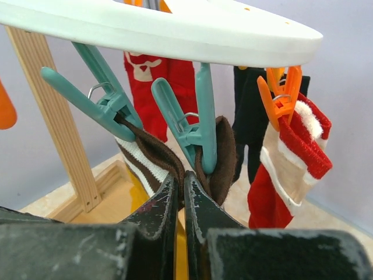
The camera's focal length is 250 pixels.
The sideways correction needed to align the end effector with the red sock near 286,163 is eight centimetres to the right.
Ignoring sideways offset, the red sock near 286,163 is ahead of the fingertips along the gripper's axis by four centimetres.
